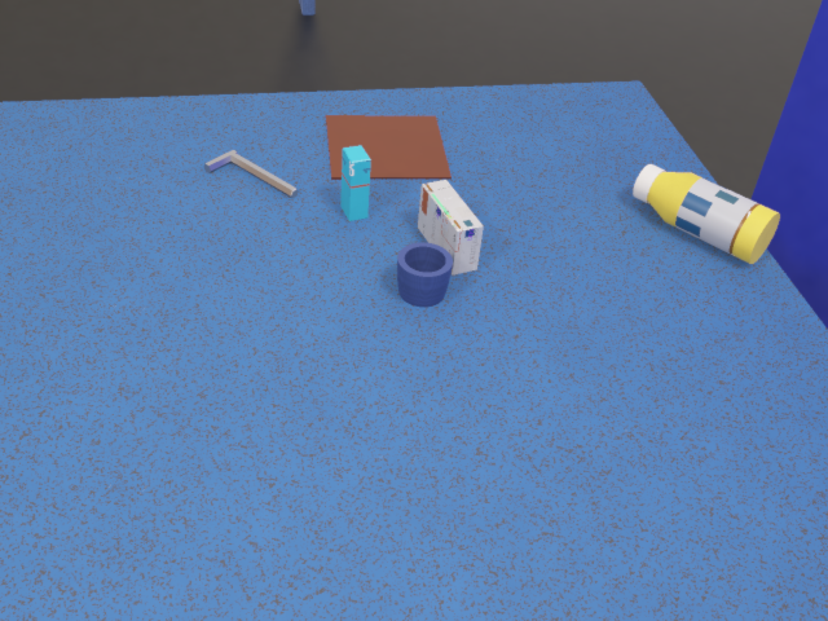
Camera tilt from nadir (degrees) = 49
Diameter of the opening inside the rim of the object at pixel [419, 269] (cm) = 3.0
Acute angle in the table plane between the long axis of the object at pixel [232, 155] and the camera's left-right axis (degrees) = 40
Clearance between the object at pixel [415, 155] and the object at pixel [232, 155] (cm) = 3.6
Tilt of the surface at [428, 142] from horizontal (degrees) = 0
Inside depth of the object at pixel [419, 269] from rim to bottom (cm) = 2.9
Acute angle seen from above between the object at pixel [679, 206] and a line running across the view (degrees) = 41
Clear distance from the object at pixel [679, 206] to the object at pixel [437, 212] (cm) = 15.9
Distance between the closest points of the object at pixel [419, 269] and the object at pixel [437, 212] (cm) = 1.1
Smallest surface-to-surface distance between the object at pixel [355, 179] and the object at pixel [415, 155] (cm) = 3.6
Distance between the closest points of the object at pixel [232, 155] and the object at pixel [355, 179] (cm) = 3.7
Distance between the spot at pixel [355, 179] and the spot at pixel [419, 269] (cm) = 9.2
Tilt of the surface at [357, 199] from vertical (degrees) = 0
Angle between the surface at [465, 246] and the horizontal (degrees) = 90
